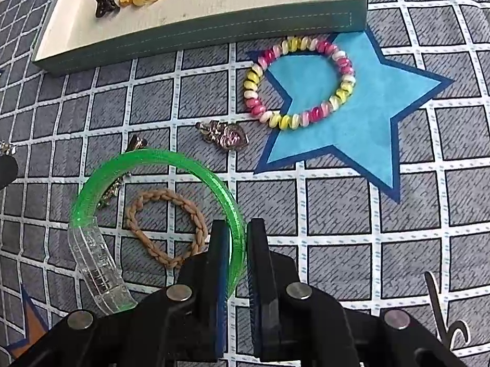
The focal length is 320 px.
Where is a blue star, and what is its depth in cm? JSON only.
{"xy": [379, 106], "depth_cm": 18.3}
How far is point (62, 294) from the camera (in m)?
0.222
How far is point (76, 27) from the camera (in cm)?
29.5
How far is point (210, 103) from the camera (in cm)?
22.1
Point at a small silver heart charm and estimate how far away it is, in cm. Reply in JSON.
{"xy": [224, 134], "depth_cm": 20.5}
